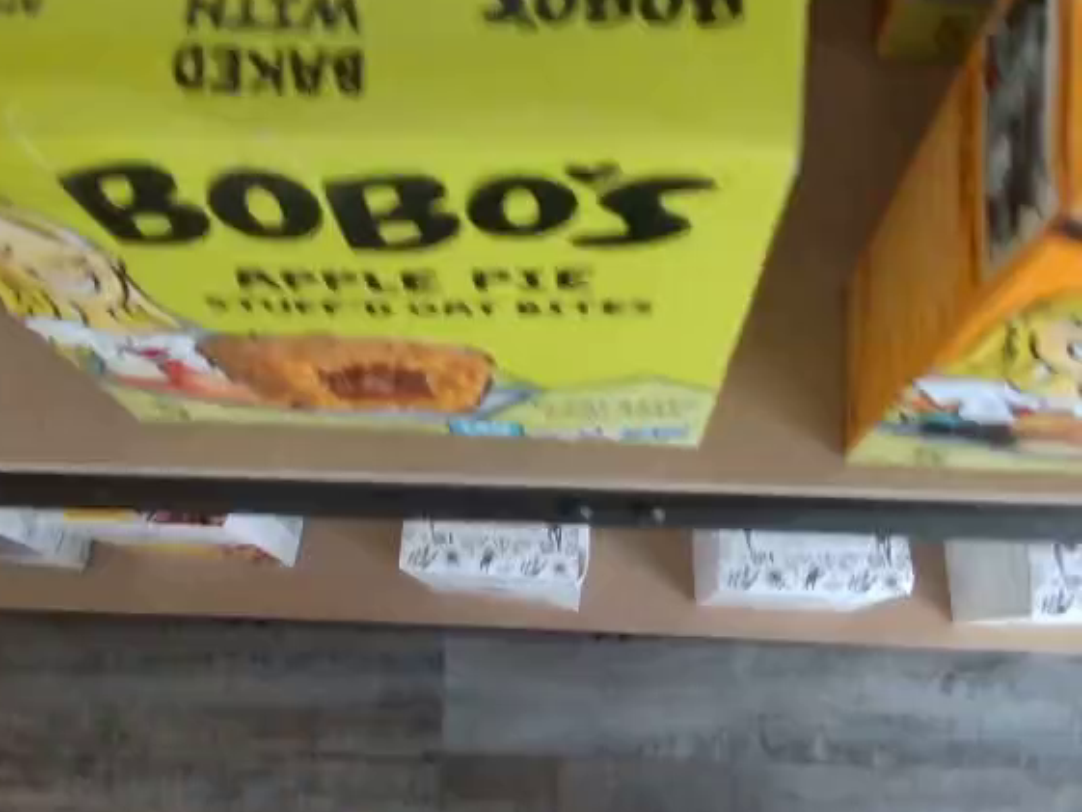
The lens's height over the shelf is 300 millimetres.
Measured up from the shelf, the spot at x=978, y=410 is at 57 millimetres.
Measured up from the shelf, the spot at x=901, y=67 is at 0 millimetres.
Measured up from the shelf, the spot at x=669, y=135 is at 150 millimetres.
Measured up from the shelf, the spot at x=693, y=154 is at 147 millimetres.
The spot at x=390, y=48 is 153 millimetres above the shelf.
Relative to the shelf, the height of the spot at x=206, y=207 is 132 millimetres.
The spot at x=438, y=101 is 151 millimetres above the shelf.
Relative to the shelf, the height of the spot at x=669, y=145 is 149 millimetres.
